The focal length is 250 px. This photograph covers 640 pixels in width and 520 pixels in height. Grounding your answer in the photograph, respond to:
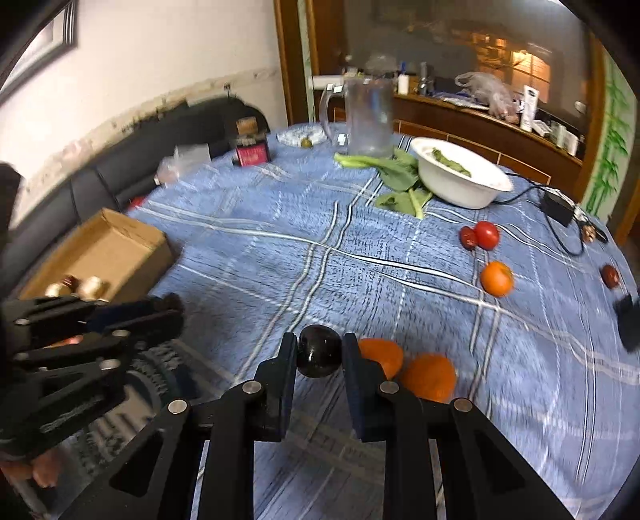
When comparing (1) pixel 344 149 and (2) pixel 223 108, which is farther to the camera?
(2) pixel 223 108

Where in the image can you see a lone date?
(611, 276)

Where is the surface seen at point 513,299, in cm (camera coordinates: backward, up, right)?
(-17.6, -2.2, 18.5)

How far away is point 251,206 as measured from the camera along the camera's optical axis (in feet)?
0.97

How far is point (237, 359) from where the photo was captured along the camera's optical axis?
164 millimetres

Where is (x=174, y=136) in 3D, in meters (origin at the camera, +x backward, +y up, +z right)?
(-0.869, 0.651, -0.663)

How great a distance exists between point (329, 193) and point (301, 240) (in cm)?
10.0

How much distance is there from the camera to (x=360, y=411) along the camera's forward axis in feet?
0.23

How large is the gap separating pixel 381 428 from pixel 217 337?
149 mm

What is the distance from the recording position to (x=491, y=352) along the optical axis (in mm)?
145

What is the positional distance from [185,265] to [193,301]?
2.15 inches

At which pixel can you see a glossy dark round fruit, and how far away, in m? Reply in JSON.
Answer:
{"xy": [319, 356], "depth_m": 0.113}

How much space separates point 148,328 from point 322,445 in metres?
0.12

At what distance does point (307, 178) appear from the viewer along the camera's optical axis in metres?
0.34

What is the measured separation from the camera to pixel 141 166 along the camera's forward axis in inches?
31.52

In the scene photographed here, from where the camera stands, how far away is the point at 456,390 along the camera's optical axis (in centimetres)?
12.9

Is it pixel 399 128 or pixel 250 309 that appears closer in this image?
pixel 250 309

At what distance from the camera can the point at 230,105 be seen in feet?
3.23

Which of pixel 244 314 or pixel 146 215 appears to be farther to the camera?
pixel 146 215

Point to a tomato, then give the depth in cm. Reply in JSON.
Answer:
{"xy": [486, 235], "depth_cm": 21.2}
